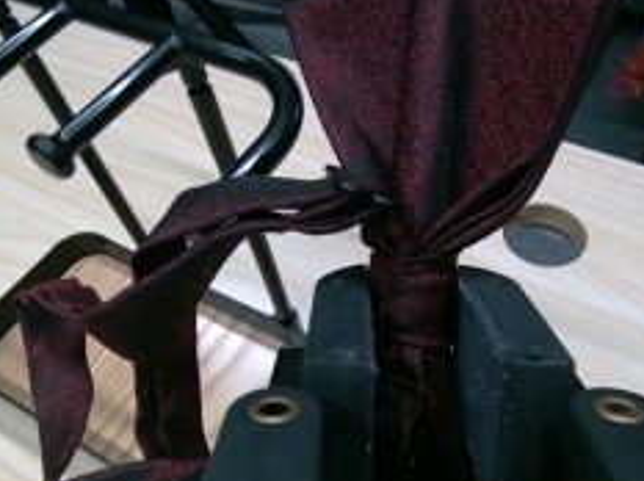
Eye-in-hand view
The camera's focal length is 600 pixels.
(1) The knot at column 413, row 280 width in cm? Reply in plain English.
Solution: The width of the knot at column 413, row 280 is 1.3 cm.
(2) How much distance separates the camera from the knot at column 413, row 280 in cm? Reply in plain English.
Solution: The knot at column 413, row 280 has a depth from the camera of 9.5 cm.
